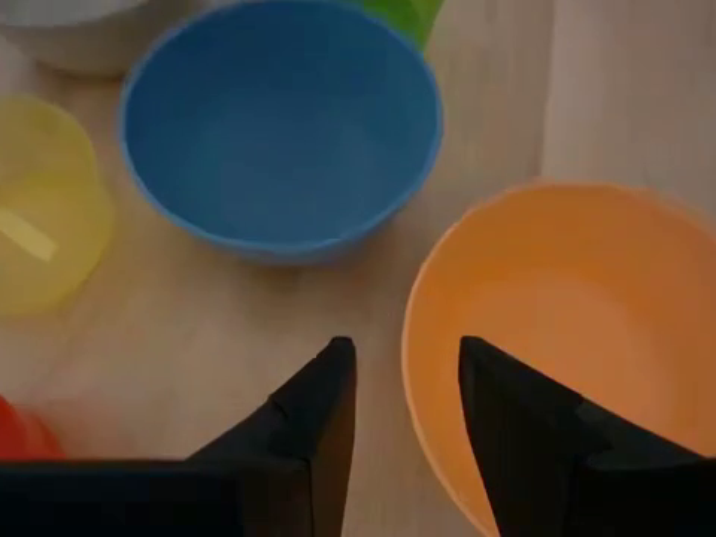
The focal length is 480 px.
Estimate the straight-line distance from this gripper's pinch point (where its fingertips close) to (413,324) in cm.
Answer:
10.2

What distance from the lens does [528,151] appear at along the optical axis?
0.327m

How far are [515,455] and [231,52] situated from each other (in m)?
0.257

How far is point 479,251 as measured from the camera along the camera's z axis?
245 mm

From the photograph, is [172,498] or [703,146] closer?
[172,498]

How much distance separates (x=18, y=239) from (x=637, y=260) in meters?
0.338

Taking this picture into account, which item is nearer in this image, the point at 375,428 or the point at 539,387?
the point at 539,387

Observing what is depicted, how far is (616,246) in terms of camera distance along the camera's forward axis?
0.245 m

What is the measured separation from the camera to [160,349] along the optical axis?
257 millimetres

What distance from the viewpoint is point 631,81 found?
35.5 centimetres

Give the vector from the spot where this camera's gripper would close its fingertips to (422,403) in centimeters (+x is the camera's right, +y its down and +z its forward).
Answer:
(1.5, 3.8, 9.7)

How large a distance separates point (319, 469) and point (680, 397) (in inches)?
9.53

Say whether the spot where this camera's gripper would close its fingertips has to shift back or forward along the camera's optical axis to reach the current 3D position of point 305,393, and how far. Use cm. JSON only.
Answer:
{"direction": "back", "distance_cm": 3.3}

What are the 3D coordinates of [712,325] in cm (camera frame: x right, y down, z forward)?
(17.1, 2.8, 22.7)

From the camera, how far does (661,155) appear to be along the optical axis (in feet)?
1.082

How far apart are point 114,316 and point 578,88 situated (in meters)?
0.344

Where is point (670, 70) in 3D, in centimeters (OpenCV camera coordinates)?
(23.8, -15.1, 36.1)

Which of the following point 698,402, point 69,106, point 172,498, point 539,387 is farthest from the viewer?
point 69,106

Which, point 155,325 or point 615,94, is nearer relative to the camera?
point 155,325

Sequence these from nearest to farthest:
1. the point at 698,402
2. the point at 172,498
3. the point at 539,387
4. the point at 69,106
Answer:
the point at 172,498, the point at 539,387, the point at 698,402, the point at 69,106

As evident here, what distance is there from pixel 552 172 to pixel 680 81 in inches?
5.59

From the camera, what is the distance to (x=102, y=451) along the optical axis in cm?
23.6

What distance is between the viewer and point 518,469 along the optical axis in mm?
74

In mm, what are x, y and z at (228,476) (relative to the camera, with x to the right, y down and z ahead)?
(-9, 15, 35)

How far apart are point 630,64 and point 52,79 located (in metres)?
0.413

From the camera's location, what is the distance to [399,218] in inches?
11.81

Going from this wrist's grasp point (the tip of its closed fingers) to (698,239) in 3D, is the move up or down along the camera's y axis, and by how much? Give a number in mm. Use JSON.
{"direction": "up", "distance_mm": 34}
